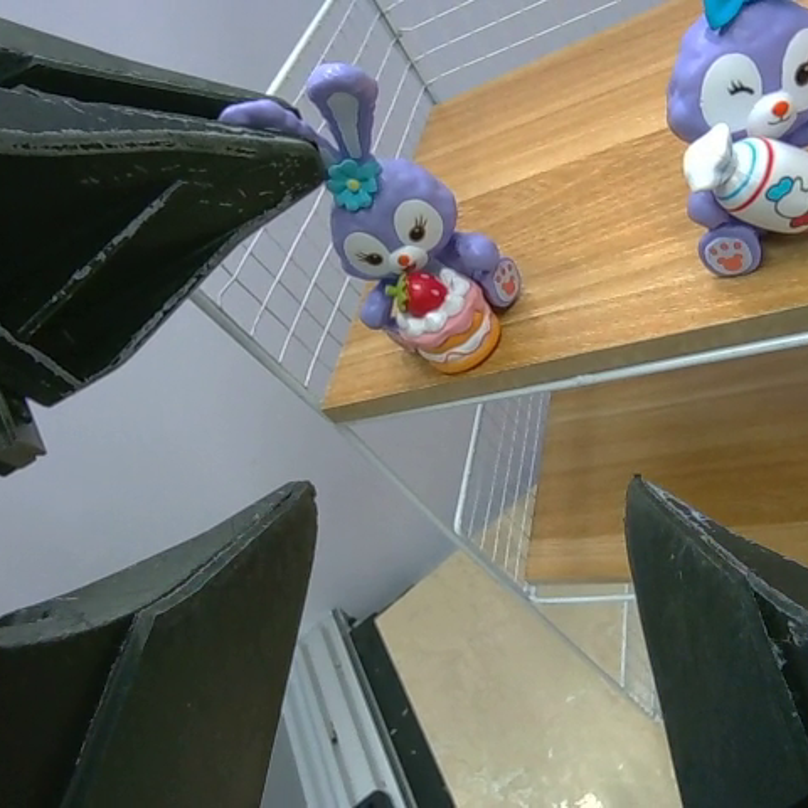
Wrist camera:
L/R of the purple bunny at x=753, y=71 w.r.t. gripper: right
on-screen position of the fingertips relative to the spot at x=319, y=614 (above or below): above
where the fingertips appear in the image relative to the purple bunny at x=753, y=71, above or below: below
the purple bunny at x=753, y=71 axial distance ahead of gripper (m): 0.062
